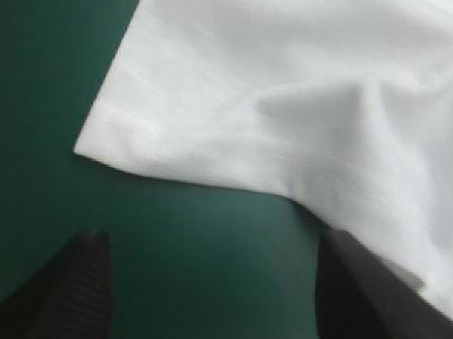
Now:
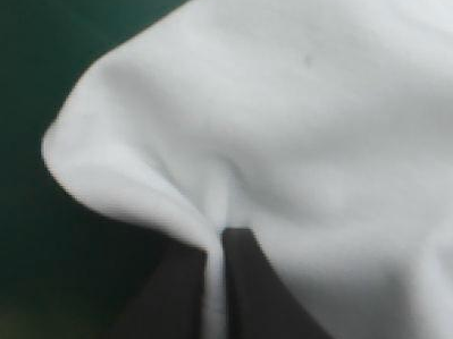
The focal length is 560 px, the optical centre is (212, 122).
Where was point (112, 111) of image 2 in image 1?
[215, 16]
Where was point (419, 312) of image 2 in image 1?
[369, 147]
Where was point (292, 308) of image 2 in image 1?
on the gripper
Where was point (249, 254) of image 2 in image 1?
on the gripper
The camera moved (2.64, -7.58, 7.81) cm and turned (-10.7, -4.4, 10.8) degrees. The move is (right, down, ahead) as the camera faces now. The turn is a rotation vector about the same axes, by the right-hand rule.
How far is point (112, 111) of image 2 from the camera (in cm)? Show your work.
In image 1: (215, 16)
Lens distortion: small
Corrected for the turn = (215, 16) rotated by (10.7, 4.4, -10.8) degrees = (228, -100)
Disparity in y = -100 - 111 = -211 px
Pixels from centre = -100 - 122 = -222 px
Depth = (focal length * move down - pixels from centre * move ahead) / disparity = (560 * (-7.58) - (-222) * 7.81) / (-211) = (-4244.8 - (-1733.82)) / (-211) = -2510.98 / (-211) = 11.9 cm
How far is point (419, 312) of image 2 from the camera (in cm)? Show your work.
In image 1: (369, 147)
Lens distortion: small
Corrected for the turn = (369, 147) rotated by (10.7, 4.4, -10.8) degrees = (411, 6)
Disparity in y = 6 - 312 = -306 px
Pixels from centre = 6 - 122 = -116 px
Depth = (focal length * move down - pixels from centre * move ahead) / disparity = (560 * (-7.58) - (-116) * 7.81) / (-306) = (-4244.8 - (-905.96)) / (-306) = -3338.84 / (-306) = 10.9 cm
